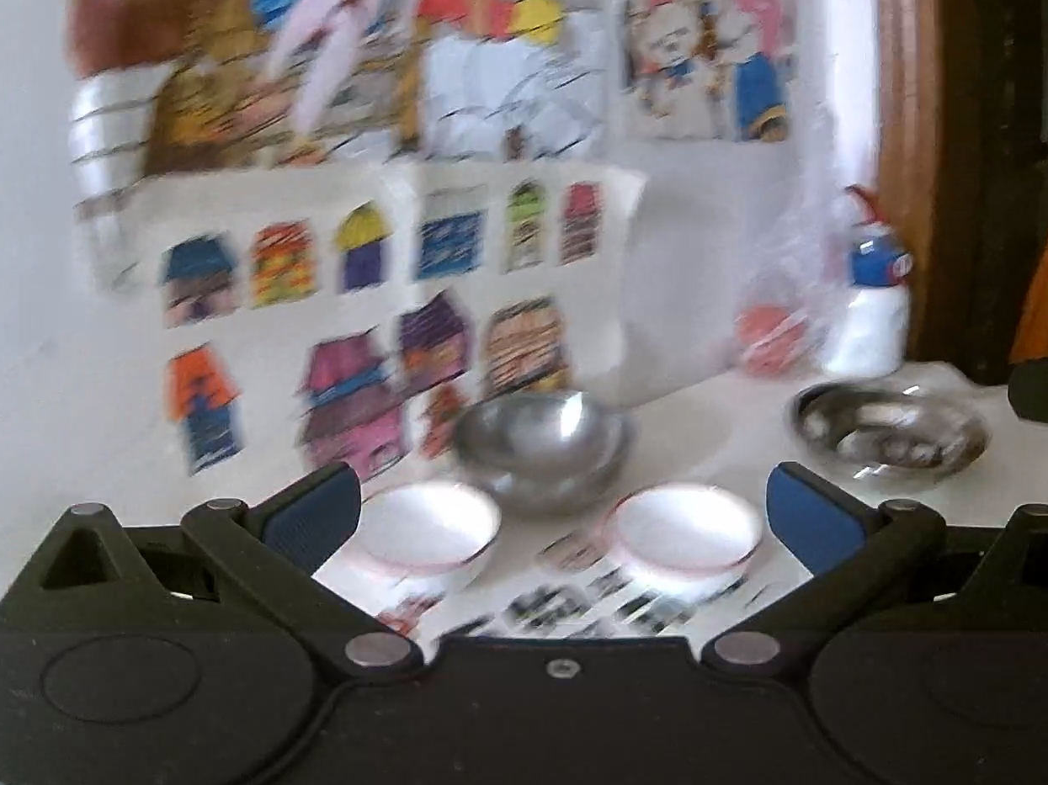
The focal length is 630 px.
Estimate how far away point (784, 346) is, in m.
0.589
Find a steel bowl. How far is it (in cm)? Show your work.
Location: (545, 442)
Edge pixels: (455, 455), (631, 451)
Span in pixels = √((631 − 455)² + (455 − 451)²) = 176 px
Actual span ≈ 11.6 cm
Distance = focal length × actual span / span in pixels = 630 × 11.6 / 176 = 41.5 cm
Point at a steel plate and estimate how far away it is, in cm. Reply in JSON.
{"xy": [890, 429], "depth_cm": 47.7}
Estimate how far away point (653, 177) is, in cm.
52.4
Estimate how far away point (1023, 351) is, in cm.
81.9
